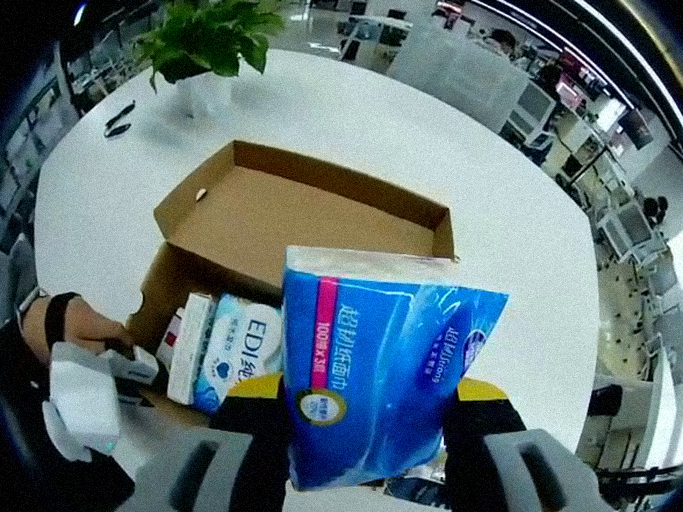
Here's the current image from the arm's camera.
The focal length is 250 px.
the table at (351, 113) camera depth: 51.3 cm
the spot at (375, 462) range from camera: 7.5 cm
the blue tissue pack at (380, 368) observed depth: 6.9 cm
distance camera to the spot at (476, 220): 40.8 cm
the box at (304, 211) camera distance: 27.6 cm
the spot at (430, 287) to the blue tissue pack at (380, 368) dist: 2.9 cm
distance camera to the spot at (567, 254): 41.9 cm
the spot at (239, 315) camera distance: 22.5 cm
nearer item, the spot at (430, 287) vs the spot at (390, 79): The spot at (430, 287)
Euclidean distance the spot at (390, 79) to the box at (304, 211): 71.1 cm
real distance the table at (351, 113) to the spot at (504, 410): 60.4 cm
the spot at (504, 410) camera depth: 6.0 cm
